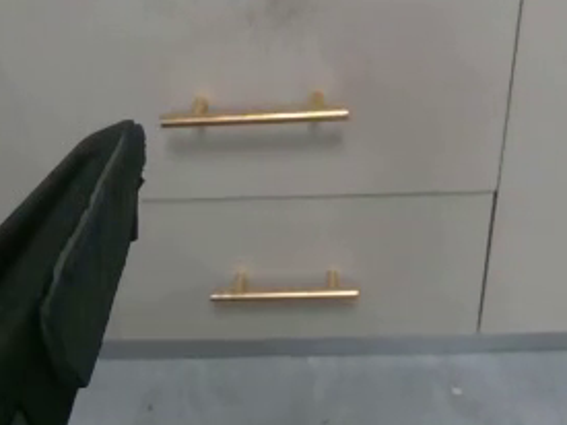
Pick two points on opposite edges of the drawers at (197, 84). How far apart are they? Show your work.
Physical span ≈ 41.1 cm
Edge pixels: (20, 90), (508, 76)
Span in the image = √((508 − 20)² + (90 − 76)²) = 488 px
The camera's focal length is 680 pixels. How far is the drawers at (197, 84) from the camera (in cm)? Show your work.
Distance = focal length × physical span ÷ span in the image = 680 × 41.1 ÷ 488 = 57.3 cm
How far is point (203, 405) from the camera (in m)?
0.78
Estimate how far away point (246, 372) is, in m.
0.80
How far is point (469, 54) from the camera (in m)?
0.56
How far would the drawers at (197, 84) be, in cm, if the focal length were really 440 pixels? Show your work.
Distance = focal length × physical span ÷ span in the image = 440 × 41.1 ÷ 488 = 37.1 cm
